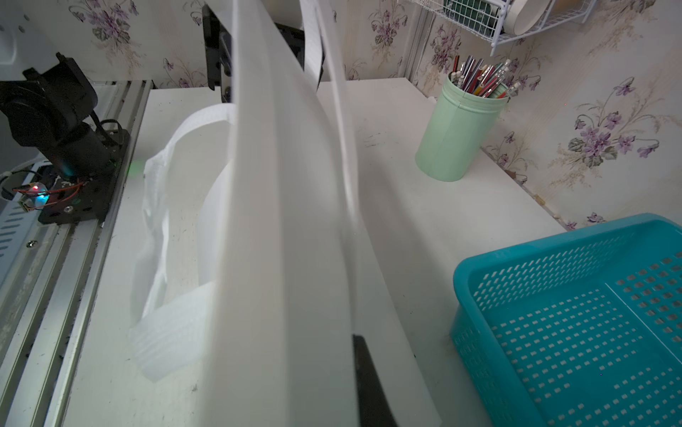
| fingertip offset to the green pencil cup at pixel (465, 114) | Right: 19cm / up: 5cm / forward: 34cm. |
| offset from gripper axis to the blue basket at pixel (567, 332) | Right: 29cm / down: 18cm. |
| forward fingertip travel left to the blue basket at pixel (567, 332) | 15cm. |
